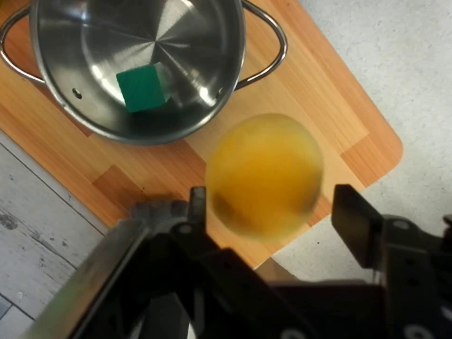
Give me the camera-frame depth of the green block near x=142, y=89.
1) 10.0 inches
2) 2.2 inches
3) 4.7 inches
1
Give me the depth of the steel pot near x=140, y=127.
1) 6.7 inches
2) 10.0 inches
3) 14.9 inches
2
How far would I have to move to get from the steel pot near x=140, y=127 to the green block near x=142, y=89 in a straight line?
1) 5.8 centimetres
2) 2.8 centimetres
2
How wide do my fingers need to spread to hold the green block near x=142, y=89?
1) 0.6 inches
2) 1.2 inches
2
